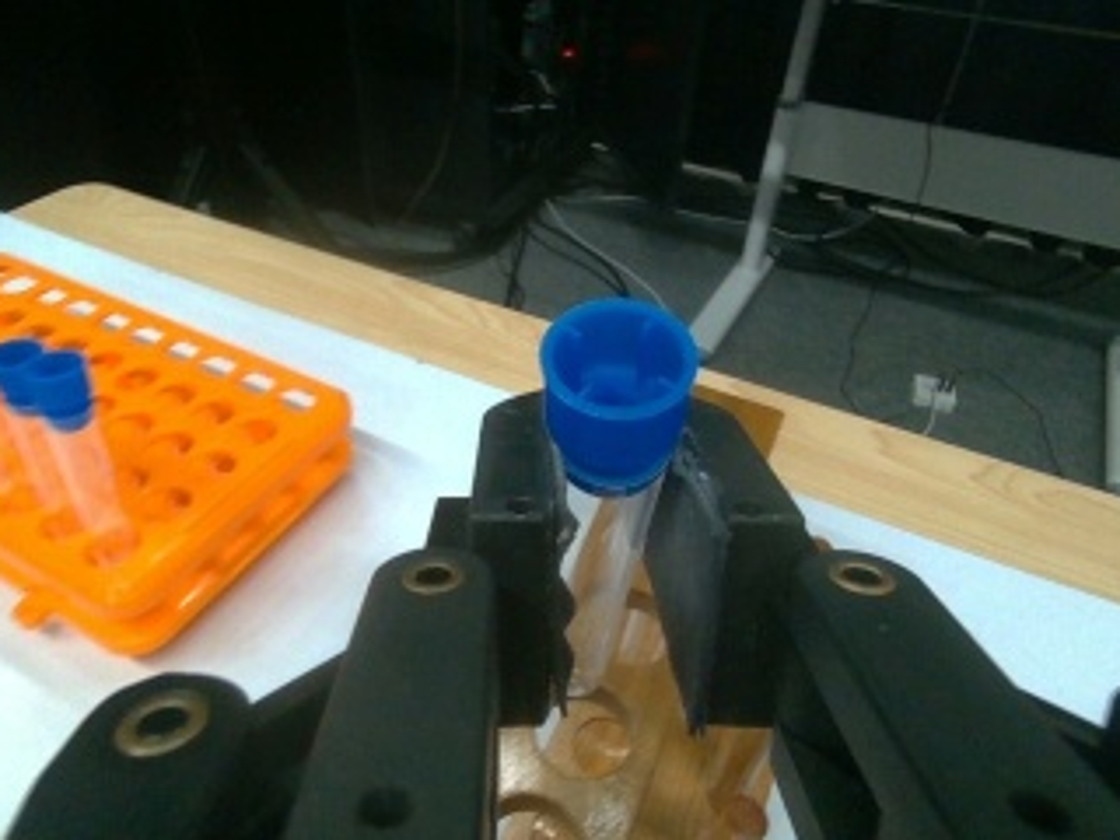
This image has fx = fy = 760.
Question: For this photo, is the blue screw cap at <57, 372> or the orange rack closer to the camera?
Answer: blue screw cap

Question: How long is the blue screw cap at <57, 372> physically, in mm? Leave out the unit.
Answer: 22

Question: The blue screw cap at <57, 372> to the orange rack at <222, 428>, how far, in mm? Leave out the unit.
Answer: 90

